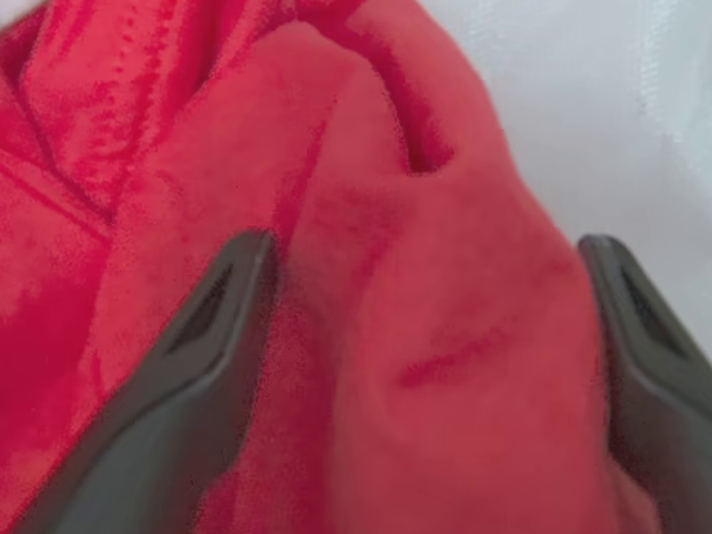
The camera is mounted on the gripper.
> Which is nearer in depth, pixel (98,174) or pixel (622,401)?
Pixel (622,401).
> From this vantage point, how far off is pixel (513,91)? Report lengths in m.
0.141 m.
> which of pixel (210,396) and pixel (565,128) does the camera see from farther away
Pixel (565,128).
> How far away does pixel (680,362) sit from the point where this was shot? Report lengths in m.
0.082 m.
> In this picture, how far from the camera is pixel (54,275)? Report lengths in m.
0.115 m.
